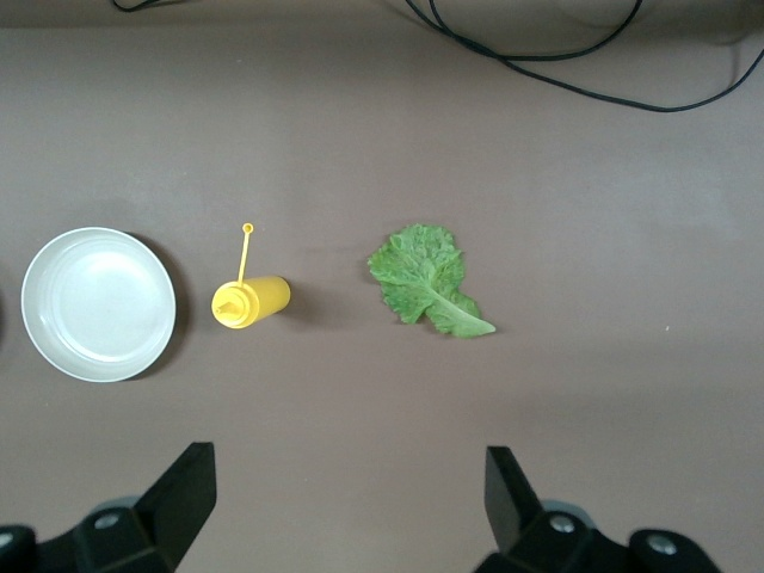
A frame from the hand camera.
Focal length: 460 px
Using the gripper's own axes, the move from the fingertips to the yellow squeeze bottle is 0.12 m to the left, 0.01 m up and 0.29 m forward.
In the gripper's forward direction, the gap from the tips to the leaf measures 0.42 m.
The lateral correction needed for the leaf is to the right.
